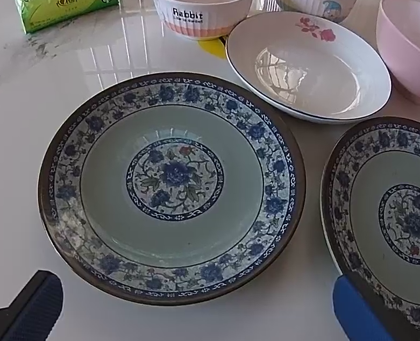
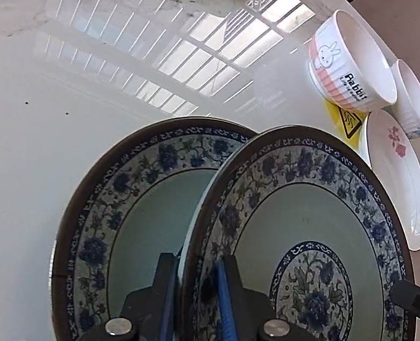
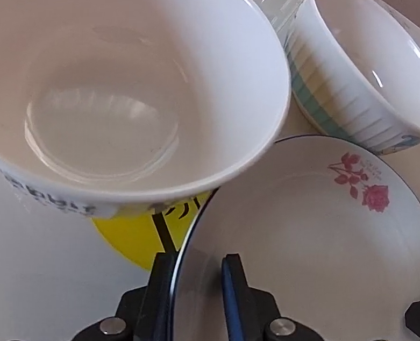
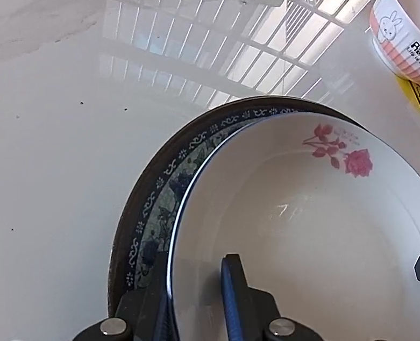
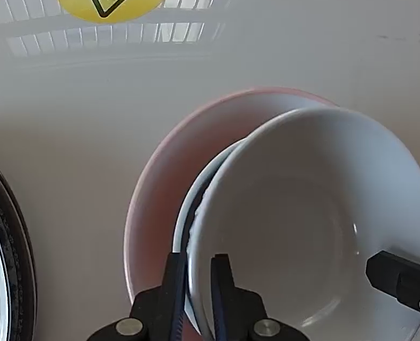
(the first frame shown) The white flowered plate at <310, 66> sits 34 centimeters from the camera.
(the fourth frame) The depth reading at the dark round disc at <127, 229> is 12 centimeters.
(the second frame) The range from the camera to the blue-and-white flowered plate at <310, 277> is 17 centimeters.
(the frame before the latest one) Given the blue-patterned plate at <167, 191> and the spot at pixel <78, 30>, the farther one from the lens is the spot at pixel <78, 30>.
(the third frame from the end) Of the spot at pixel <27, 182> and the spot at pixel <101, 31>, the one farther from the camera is the spot at pixel <101, 31>.
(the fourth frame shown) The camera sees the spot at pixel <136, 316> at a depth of 8 centimeters.
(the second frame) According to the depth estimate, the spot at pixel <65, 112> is 17 centimeters from the camera.
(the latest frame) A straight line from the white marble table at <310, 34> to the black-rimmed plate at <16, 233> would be 28 centimeters long.
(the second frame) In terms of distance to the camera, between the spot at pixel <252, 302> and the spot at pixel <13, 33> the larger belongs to the spot at pixel <13, 33>.
